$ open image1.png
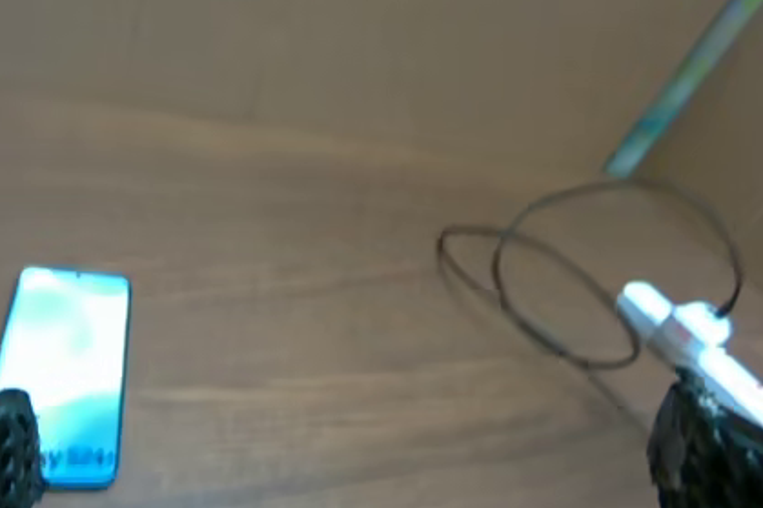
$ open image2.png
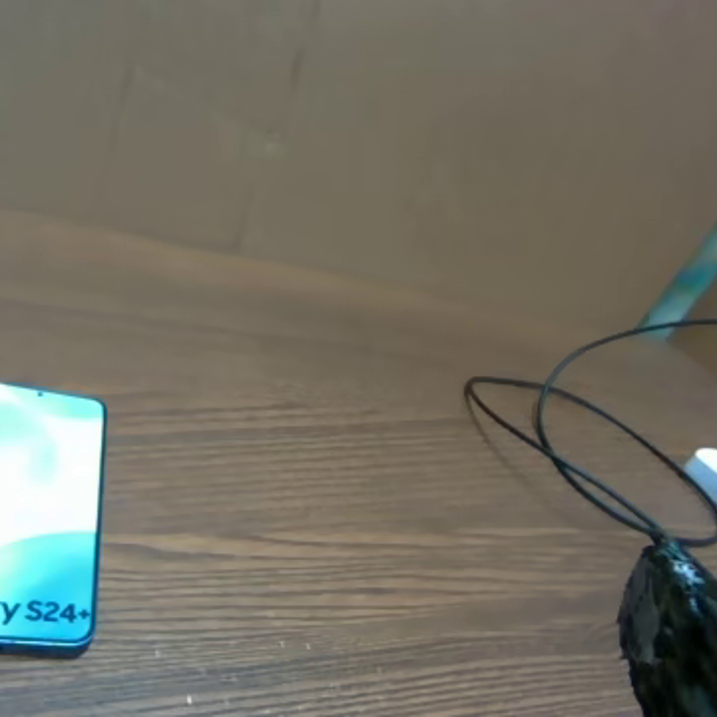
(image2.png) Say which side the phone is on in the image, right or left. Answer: Left
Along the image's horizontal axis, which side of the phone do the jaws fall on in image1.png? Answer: Right
